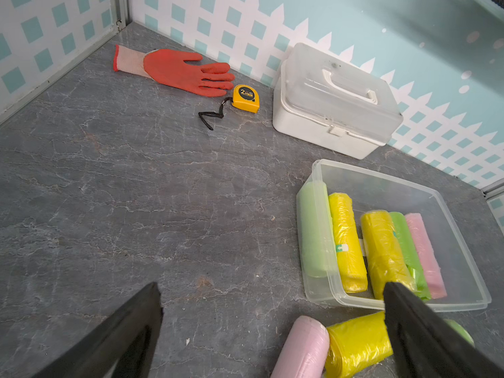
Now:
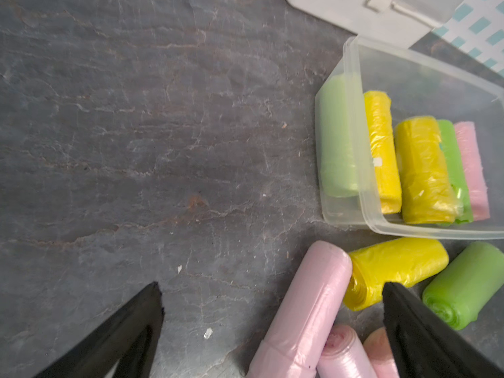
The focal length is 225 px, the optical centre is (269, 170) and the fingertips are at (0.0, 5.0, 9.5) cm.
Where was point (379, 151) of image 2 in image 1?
[345, 239]
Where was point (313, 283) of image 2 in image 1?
[297, 353]
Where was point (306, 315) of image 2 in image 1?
out of view
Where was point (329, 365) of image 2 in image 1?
out of view
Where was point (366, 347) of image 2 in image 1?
out of view
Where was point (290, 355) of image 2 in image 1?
out of view
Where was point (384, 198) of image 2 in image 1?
[352, 277]
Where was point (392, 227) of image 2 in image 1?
[354, 300]
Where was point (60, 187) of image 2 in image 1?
[106, 270]
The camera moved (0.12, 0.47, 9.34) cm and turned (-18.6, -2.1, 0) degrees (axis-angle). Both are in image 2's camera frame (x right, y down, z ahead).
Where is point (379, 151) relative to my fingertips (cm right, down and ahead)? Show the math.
Match in image 1: (345, 239)
Lens distortion: small
Corrected for the turn = (345, 239) rotated by (18.6, 2.1, 0) degrees = (351, 164)
Parallax in x = 351 - 379 = -28 px
Pixels from centre = 351 - 269 = 82 px
Depth = (focal length × move right - pixels from centre × move ahead) / parallax = (225 × 0.12 - 82 × 9.34) / (-28) = (27 - 765.88) / (-28) = -738.88 / (-28) = 26.4 cm
Right of the camera ≈ 12.9 cm
Down from the camera ≈ -2.0 cm
Offset = (right, down, depth) - fingertips = (12.9, -2.0, 26.4) - (0.0, 5.0, 9.5) = (12.9, -7.0, 16.9) cm
Would the fingertips close on that exact spot? no
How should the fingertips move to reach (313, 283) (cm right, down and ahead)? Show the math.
Match in image 1: (297, 353)
Lens distortion: small, but non-square pixels can throw off triangulation
Depth ≈ 20.9 cm
Right of the camera ≈ 4.1 cm
Down from the camera ≈ 9.8 cm
Offset = (right, down, depth) - fingertips = (4.1, 9.8, 20.9) - (0.0, 5.0, 9.5) = (4.1, 4.8, 11.4) cm
Would the fingertips close on that exact spot? no
